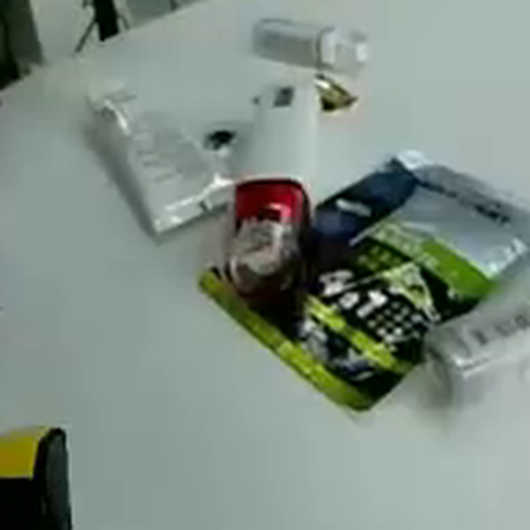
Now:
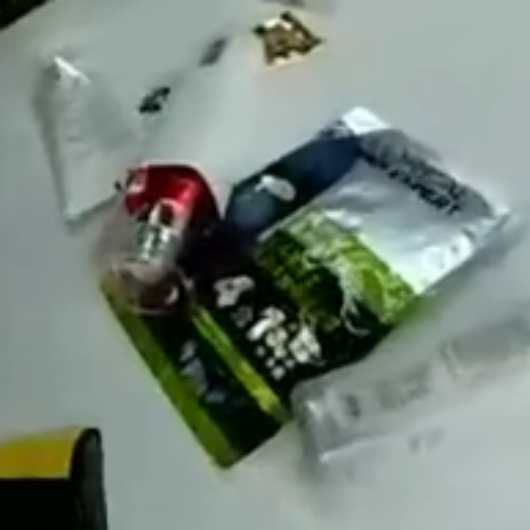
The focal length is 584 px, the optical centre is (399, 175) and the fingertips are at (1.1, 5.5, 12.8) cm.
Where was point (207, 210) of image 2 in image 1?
[306, 218]
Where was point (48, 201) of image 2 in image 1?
[126, 218]
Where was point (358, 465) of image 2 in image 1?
[486, 383]
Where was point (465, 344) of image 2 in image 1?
out of view
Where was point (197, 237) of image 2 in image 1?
[297, 240]
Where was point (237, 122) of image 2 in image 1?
[308, 156]
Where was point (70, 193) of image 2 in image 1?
[153, 210]
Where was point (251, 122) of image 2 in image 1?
[315, 158]
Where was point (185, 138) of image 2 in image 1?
[273, 163]
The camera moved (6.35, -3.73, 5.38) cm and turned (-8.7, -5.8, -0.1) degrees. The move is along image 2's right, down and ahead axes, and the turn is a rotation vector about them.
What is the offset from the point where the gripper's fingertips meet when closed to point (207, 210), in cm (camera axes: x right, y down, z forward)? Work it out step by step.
Match in image 1: (306, 218)
Lens distortion: small
Without the rotation = (306, 218) rotated by (8.7, 5.8, 0.1) degrees = (366, 129)
Disparity in x = 366 - 207 = 159 px
Pixels from centre = 366 - 399 = -33 px
Depth = (focal length * move right - pixels from centre * move ahead) / disparity = (584 * 6.35 - (-33) * 5.38) / 159 = (3708.4 - (-177.54)) / 159 = 3885.94 / 159 = 24.4 cm
Right of the camera ≈ -8.4 cm
Down from the camera ≈ 1.5 cm
Offset = (right, down, depth) - fingertips = (-8.4, 1.5, 24.4) - (1.1, 5.5, 12.8) = (-9.5, -4.0, 11.6) cm
Is that point where the fingertips would close? no
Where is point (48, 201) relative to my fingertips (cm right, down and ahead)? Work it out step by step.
Match in image 1: (126, 218)
Lens distortion: too large to triangulate
Depth ≈ 27.5 cm
Right of the camera ≈ -19.0 cm
Down from the camera ≈ 1.4 cm
Offset = (right, down, depth) - fingertips = (-19.0, 1.4, 27.5) - (1.1, 5.5, 12.8) = (-20.1, -4.1, 14.7) cm
Is that point where the fingertips would close? no
